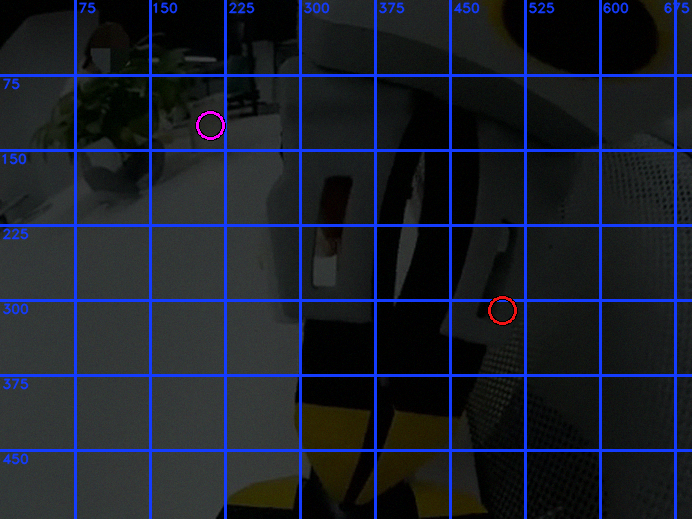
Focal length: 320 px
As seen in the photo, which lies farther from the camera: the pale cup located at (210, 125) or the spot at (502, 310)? the pale cup located at (210, 125)
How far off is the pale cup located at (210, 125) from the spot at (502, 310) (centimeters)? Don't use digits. sixty-nine centimetres
